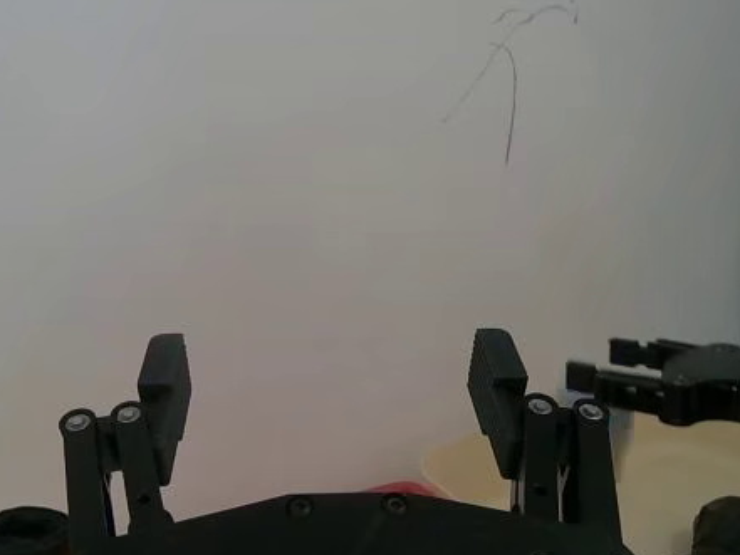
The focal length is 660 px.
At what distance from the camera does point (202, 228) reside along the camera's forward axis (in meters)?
0.48

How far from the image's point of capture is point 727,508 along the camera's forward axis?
0.55 m

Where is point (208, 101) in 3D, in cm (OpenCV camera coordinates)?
(-11.3, -12.4, 45.9)

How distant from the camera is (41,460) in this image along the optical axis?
44.0 cm

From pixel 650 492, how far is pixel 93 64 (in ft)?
2.00

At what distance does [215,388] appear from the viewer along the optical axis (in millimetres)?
511

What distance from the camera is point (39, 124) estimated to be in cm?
40.3

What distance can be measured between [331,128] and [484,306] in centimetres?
24.2

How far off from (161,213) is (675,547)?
0.50 m

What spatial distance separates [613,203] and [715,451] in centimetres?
26.9

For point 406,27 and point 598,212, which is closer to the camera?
point 406,27

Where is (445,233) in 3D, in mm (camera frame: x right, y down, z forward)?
(67, -39, 609)

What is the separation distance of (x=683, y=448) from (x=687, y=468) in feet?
0.09

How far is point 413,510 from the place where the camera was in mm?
124

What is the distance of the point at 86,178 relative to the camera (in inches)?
16.74

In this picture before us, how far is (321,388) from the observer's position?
566 millimetres

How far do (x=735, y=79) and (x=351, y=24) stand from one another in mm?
499

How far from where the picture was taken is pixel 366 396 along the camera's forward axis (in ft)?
1.95

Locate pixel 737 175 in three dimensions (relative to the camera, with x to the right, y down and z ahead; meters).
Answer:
(0.426, -0.118, 0.807)

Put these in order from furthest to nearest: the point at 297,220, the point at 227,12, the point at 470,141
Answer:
the point at 470,141 > the point at 297,220 > the point at 227,12

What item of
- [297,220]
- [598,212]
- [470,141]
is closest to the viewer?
[297,220]

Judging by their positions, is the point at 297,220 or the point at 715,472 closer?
the point at 297,220

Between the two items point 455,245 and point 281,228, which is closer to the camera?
point 281,228
